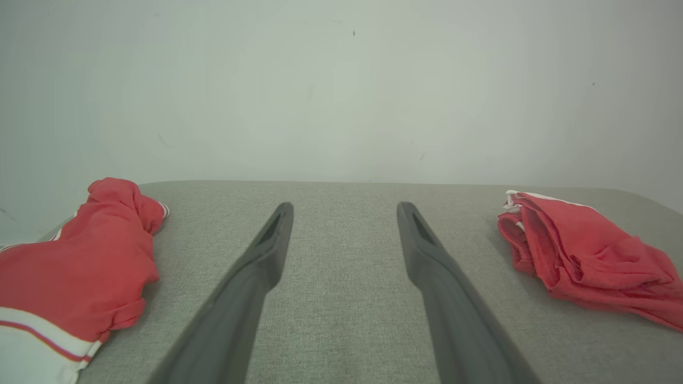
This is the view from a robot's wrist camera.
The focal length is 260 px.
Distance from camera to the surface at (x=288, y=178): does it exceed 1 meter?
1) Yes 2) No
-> 2)
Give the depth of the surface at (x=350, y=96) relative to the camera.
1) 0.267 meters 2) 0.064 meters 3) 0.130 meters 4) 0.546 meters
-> 4)
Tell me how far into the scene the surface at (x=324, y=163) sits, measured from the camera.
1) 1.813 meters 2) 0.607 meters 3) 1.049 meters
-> 2)
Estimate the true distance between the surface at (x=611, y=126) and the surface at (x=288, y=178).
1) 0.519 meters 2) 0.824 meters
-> 2)
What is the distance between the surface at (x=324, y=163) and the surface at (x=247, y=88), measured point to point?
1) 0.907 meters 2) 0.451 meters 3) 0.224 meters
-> 3)
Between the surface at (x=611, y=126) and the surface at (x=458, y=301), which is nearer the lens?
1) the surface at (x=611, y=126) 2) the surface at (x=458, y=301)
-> 2)
